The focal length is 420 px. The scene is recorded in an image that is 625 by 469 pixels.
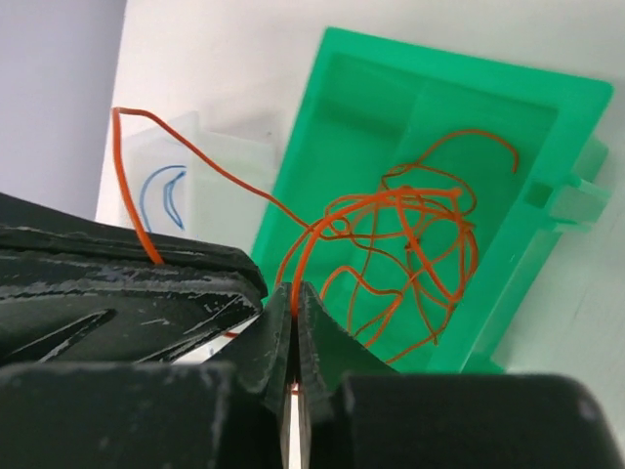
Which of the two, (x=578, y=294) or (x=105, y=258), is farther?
(x=578, y=294)

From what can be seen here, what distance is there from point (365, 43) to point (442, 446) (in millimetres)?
172

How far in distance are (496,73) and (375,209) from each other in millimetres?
122

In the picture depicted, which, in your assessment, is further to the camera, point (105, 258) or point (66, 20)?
point (66, 20)

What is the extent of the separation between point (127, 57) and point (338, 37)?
0.45 metres

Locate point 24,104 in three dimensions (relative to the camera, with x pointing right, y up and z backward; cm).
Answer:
(-38.0, 17.2, -54.2)

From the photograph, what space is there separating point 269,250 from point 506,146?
0.13 m

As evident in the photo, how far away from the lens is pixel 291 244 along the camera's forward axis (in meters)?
0.22

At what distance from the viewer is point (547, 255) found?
0.19 m

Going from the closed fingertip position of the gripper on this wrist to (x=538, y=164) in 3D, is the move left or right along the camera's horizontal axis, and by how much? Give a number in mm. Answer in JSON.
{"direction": "right", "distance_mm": 73}

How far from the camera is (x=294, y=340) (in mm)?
96

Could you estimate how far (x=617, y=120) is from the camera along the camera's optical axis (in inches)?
7.09

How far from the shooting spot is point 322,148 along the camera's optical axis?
208 mm

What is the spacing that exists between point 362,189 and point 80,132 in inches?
20.60

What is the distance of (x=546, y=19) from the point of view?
19.9cm

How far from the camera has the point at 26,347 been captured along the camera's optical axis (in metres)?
0.10

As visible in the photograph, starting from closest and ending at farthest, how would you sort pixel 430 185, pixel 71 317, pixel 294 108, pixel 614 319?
pixel 71 317 < pixel 614 319 < pixel 430 185 < pixel 294 108

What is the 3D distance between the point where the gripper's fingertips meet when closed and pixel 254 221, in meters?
0.17

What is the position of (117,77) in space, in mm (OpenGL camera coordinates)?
(-259, 208, -551)

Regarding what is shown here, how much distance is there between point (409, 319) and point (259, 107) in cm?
20.8

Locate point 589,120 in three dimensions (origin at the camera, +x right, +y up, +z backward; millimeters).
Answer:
(78, 32, -120)

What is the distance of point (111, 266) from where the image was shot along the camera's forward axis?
0.321 feet

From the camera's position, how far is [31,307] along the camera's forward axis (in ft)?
0.30

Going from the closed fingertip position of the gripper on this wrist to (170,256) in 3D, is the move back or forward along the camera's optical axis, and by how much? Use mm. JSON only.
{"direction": "back", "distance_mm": 45}

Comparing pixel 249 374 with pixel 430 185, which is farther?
pixel 430 185

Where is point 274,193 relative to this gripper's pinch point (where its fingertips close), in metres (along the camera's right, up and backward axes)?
(-0.013, 0.039, -0.061)

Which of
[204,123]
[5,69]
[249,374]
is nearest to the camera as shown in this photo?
[249,374]
